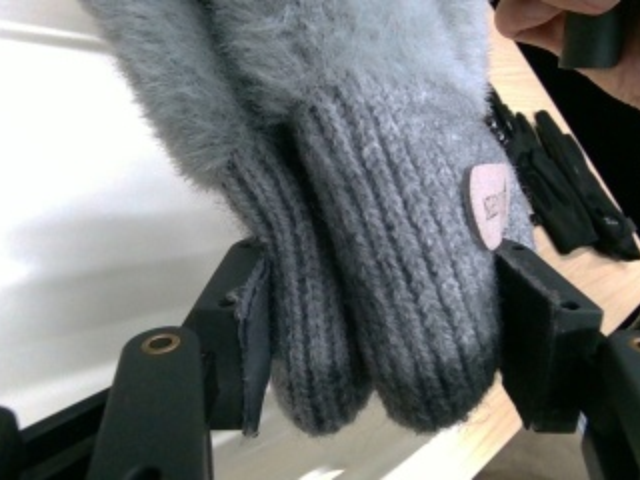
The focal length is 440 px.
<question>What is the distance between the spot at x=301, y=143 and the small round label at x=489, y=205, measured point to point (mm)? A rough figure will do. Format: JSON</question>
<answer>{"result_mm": 39}</answer>
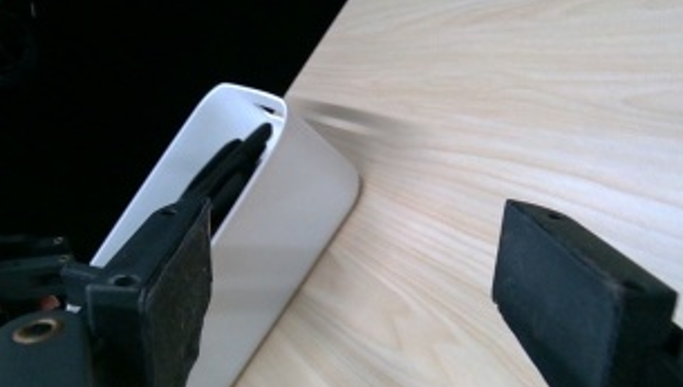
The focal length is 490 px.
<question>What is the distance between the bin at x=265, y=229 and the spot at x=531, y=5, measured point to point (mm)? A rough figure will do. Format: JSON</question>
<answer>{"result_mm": 259}</answer>
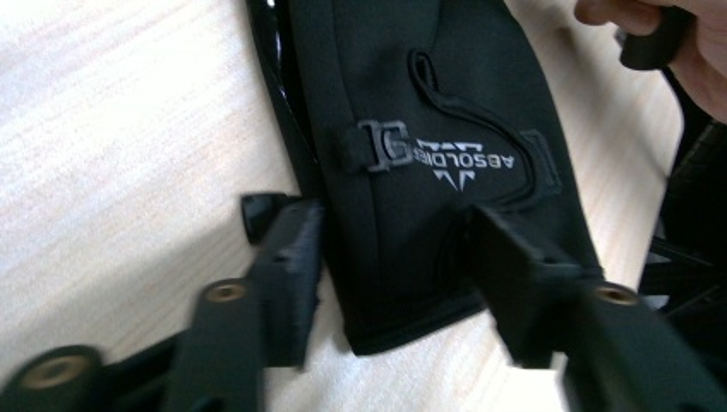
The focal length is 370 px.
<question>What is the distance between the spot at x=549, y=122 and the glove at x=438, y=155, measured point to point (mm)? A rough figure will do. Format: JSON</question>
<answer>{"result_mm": 77}</answer>
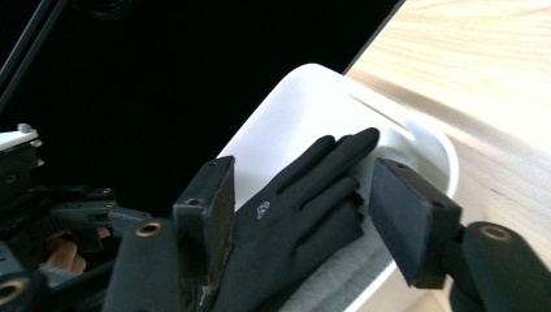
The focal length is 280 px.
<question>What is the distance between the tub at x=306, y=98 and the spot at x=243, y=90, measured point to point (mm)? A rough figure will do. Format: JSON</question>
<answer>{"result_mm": 658}</answer>
